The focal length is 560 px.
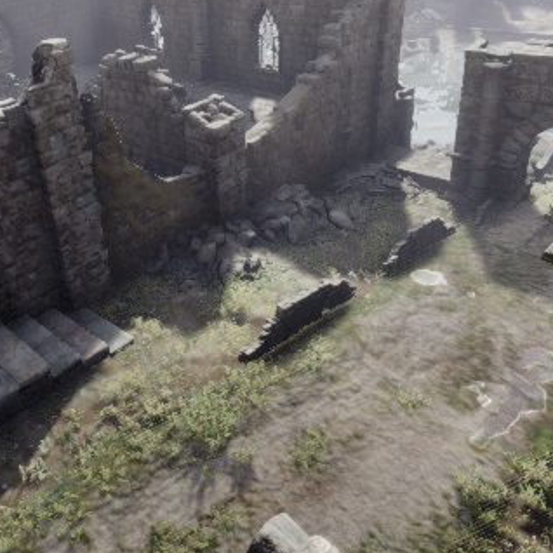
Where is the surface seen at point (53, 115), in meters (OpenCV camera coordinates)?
(-5.07, -3.64, 11.62)

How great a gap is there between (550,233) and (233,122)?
10999 millimetres

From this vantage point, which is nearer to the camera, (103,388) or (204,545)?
(204,545)

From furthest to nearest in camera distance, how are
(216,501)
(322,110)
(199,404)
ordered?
(322,110) → (199,404) → (216,501)

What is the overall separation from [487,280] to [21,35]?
27.4 m

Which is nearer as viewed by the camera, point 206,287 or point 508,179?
point 206,287

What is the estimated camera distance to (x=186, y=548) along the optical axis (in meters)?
9.59

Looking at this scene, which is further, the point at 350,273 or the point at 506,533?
the point at 350,273

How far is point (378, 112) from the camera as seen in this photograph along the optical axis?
77.1 feet

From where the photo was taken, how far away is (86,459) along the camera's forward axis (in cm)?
1084

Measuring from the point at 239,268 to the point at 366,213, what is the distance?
6.31 m

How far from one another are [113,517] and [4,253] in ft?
20.8

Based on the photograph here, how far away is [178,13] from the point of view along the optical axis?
27.8 m

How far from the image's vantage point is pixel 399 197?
2174 cm

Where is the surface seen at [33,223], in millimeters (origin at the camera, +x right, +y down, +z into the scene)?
(-5880, -1260, 12679)

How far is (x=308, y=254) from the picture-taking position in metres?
17.6

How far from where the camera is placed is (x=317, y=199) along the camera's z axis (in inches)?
819

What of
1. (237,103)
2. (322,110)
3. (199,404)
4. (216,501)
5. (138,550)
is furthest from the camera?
(237,103)

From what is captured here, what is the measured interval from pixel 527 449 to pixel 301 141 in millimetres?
12130

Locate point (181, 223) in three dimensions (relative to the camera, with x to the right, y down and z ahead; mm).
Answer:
(-2923, -1651, 16757)

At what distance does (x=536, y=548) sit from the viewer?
10381 mm

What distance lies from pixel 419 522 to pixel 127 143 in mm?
14793

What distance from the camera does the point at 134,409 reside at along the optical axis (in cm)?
1206
